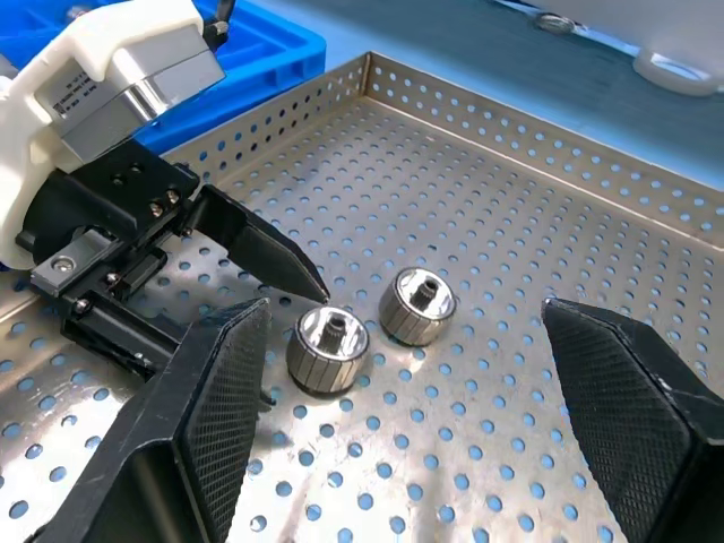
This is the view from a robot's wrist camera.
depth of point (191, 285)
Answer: It's roughly 236 mm from the lens.
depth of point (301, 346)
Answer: It's roughly 193 mm from the lens.
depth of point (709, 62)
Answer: It's roughly 494 mm from the lens.
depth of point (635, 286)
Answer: It's roughly 285 mm from the lens.
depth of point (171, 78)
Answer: It's roughly 119 mm from the lens.
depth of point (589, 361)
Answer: It's roughly 84 mm from the lens.
